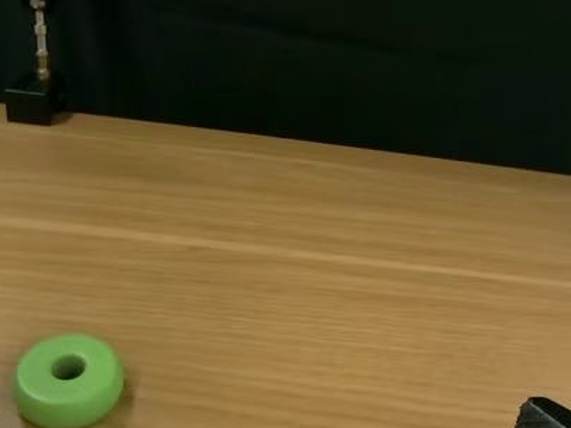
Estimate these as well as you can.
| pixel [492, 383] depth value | 33.4 cm |
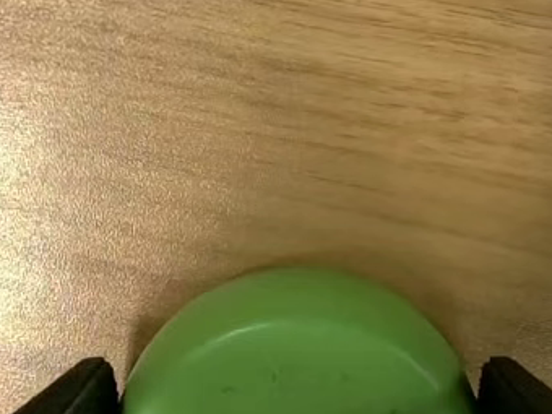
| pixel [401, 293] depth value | 10.0 cm |
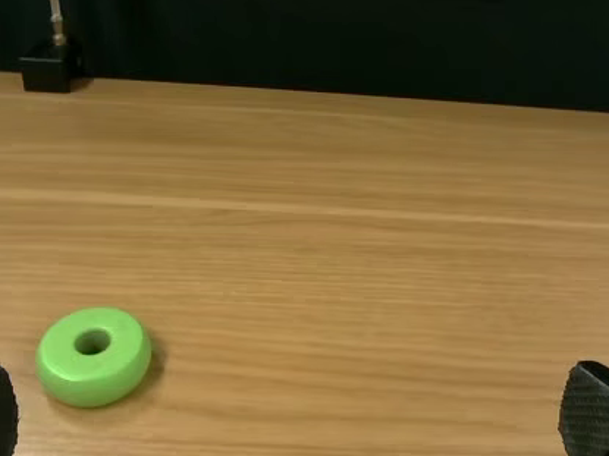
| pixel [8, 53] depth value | 66.0 cm |
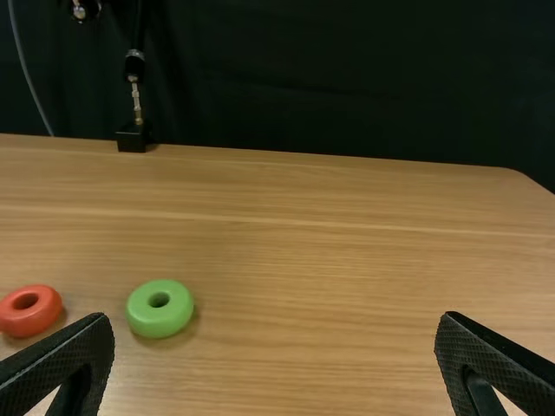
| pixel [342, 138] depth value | 69.8 cm |
